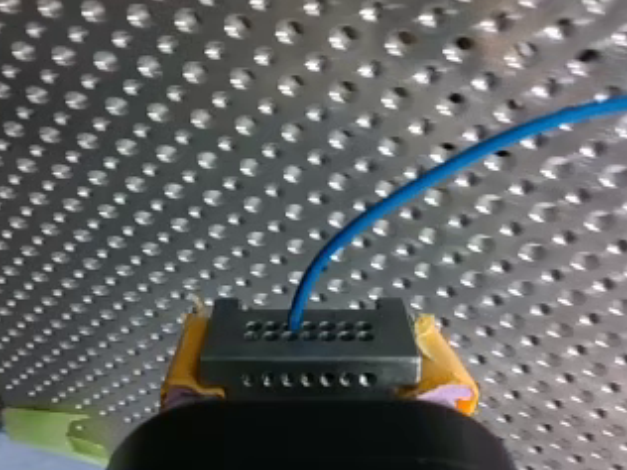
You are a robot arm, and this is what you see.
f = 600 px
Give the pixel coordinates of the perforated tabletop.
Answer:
(72, 145)
